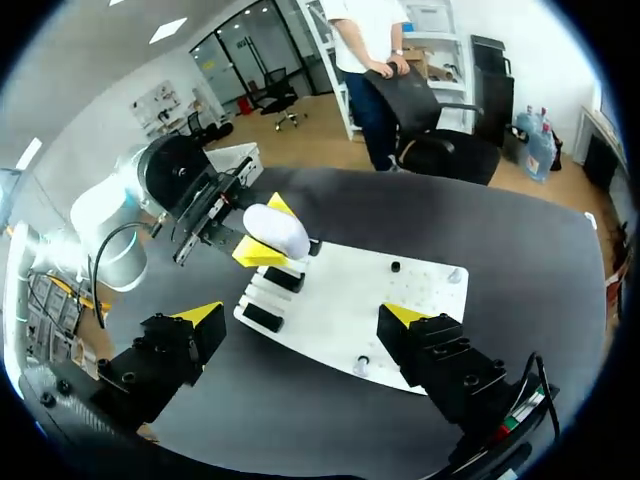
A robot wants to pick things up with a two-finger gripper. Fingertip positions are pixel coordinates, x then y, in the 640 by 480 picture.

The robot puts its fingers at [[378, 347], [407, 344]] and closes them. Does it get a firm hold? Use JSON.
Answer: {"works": false, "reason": "misses"}

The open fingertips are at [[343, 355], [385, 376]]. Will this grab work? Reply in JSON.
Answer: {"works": true}

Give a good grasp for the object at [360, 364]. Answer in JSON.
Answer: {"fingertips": [[346, 365], [378, 365]]}

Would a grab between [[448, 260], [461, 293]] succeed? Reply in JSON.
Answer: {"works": true}

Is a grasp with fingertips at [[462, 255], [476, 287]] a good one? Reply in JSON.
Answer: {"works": false, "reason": "misses"}

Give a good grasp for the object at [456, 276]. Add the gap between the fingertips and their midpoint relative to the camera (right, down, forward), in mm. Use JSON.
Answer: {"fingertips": [[452, 265], [457, 287]], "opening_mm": 30, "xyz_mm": [181, 53, 213]}

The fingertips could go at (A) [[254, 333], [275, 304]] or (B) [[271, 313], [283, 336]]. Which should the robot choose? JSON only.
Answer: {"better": "A", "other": "finger_hits_object"}

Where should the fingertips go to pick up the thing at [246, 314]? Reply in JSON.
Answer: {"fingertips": [[260, 333], [274, 306]]}

